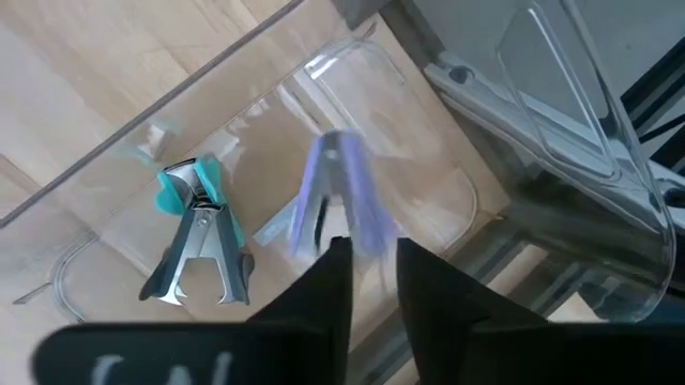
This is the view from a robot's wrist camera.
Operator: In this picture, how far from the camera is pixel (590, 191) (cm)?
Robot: About 16.0 cm from the camera.
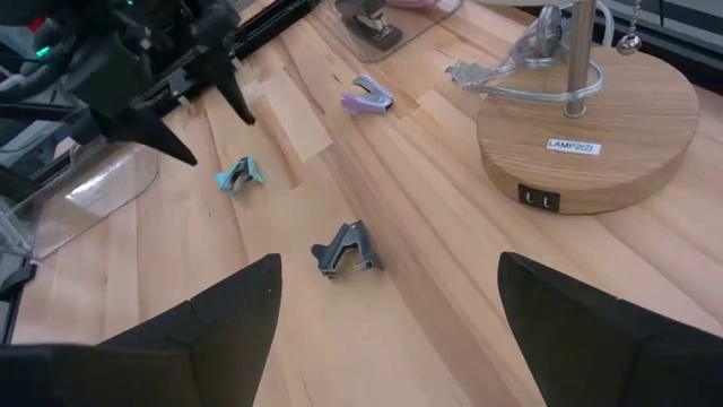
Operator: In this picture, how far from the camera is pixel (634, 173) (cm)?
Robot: About 22.9 cm from the camera.
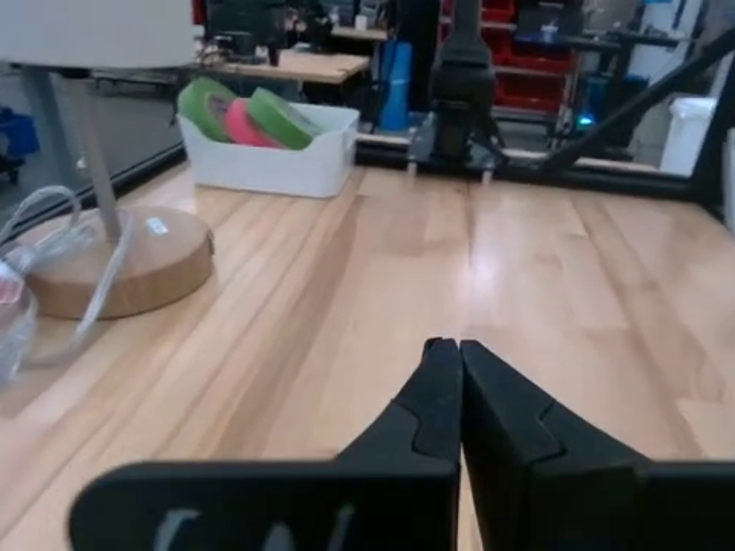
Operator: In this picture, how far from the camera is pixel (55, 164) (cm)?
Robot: About 268.6 cm from the camera.
